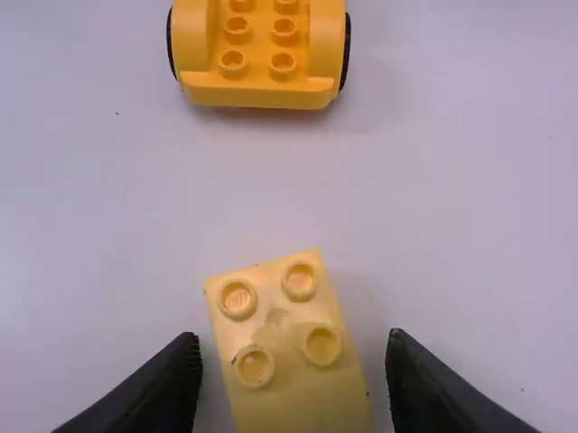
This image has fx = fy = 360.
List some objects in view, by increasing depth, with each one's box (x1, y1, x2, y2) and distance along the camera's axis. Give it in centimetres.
1. yellow toy block: [203, 250, 371, 433]; 8.1 cm
2. yellow toy block: [167, 0, 350, 110]; 11.5 cm

